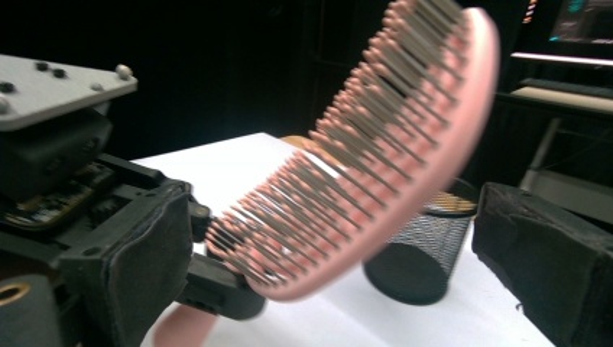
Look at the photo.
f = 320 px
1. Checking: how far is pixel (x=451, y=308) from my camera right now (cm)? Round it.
Estimated at 28cm.
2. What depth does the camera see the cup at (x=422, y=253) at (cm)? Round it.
The depth is 26cm.
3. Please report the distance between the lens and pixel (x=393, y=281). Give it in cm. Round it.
It's roughly 28cm from the lens.
